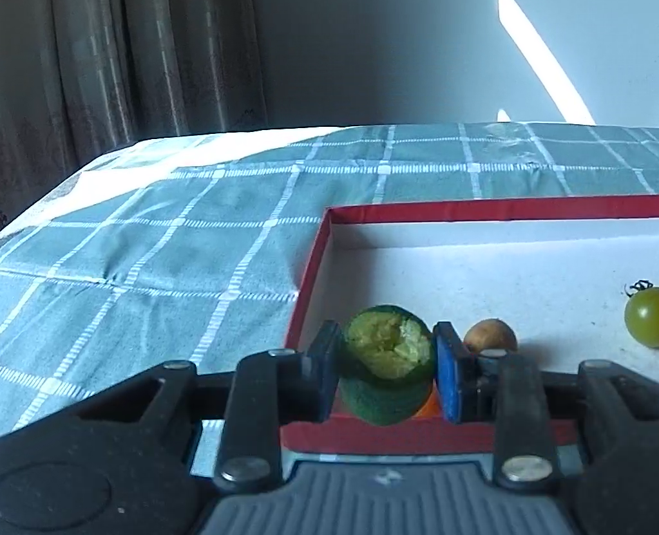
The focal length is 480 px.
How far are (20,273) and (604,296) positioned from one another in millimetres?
471

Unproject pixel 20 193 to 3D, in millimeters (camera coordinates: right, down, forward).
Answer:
(-597, -121, 776)

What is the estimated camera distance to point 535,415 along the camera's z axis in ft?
0.24

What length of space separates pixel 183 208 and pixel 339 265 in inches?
7.57

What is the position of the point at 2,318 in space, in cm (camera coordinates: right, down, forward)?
(-26.5, 4.8, 32.2)

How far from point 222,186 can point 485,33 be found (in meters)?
0.82

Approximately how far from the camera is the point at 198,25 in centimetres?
105.9

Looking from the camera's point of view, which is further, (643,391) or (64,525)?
(643,391)

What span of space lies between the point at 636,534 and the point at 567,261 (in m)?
0.30

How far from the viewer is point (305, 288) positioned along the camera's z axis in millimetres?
276

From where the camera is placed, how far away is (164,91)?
946 mm

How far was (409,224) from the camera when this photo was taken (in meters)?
0.34

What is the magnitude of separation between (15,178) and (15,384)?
2.222ft

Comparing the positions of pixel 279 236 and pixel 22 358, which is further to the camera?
pixel 279 236

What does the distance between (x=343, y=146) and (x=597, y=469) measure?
53.2 centimetres

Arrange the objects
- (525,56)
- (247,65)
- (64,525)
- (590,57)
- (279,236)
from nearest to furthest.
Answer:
(64,525)
(279,236)
(590,57)
(525,56)
(247,65)

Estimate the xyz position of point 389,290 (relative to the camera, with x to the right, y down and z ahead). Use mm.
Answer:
(39, 15, 311)

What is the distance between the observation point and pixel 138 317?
0.31m

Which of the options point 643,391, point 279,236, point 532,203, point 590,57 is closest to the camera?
point 643,391

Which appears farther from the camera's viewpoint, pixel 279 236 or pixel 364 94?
pixel 364 94

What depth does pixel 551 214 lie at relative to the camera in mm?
327

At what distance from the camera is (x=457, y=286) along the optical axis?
305mm

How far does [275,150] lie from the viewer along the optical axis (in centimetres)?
57.2
